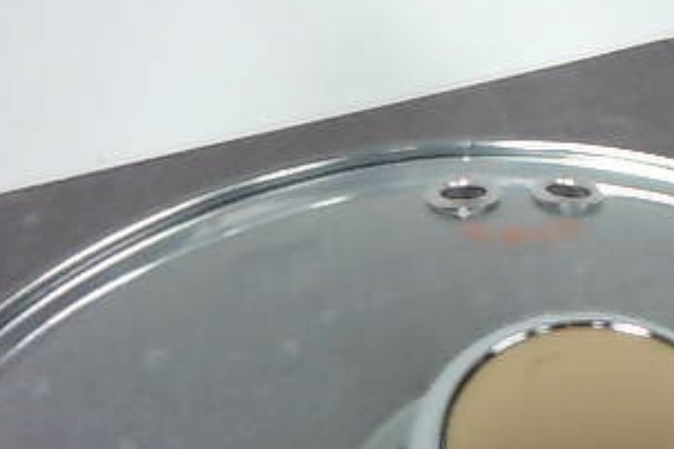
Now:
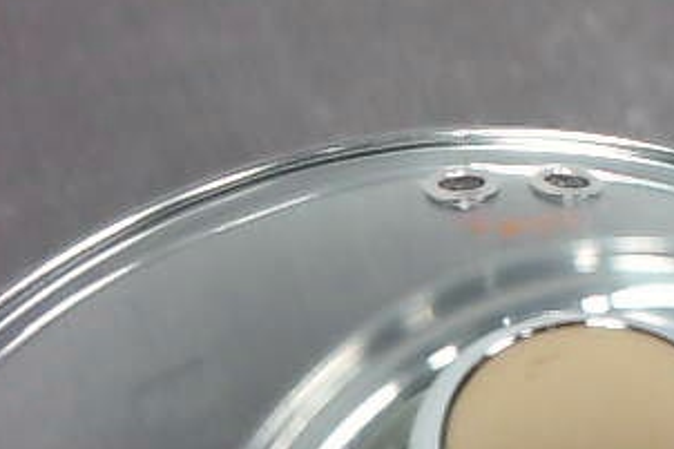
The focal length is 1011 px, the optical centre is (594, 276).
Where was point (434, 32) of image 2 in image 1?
hidden
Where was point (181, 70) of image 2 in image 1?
hidden
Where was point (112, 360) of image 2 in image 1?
hidden
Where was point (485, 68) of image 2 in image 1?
out of view
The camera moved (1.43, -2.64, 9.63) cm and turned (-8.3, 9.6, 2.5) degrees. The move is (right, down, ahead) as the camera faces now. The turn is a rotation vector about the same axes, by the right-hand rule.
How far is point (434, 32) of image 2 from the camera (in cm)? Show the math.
Same point in image 1: hidden, so can't triangulate
Depth by eye ≈ 60.2 cm
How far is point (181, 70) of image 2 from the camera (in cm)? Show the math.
Same point in image 1: hidden, so can't triangulate
Depth by eye ≈ 57.0 cm
